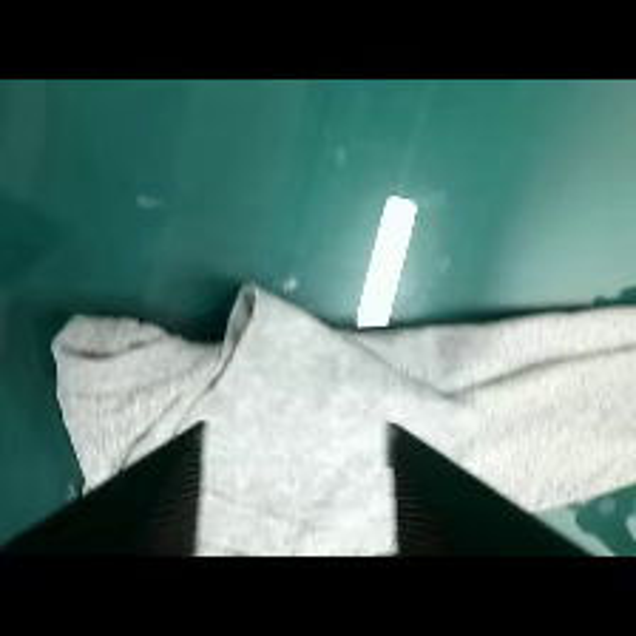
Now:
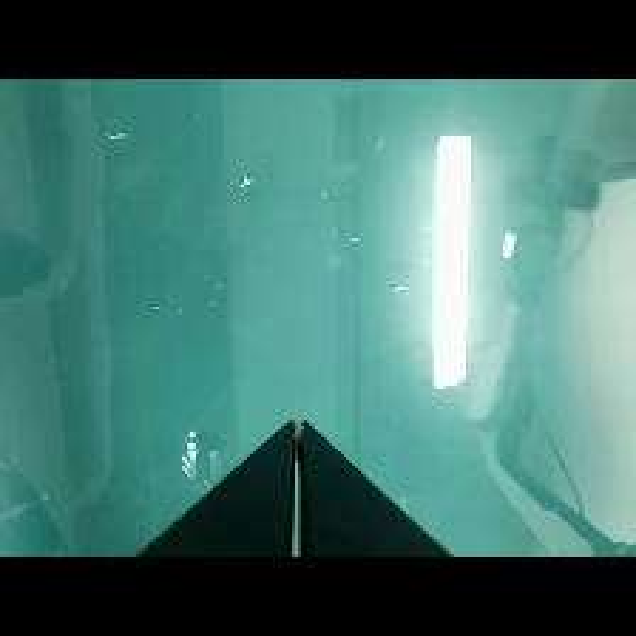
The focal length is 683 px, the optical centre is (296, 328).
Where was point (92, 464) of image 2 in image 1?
out of view
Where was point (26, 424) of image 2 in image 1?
out of view
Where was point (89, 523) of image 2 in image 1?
out of view
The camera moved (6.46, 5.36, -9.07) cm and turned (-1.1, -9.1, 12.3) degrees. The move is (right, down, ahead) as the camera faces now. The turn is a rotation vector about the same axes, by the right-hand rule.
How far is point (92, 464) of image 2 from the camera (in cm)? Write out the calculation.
Match in image 1: out of view, so can't triangulate
Depth by eye ≈ 38.8 cm
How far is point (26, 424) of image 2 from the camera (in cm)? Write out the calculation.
Match in image 1: out of view, so can't triangulate
Depth by eye ≈ 36.8 cm
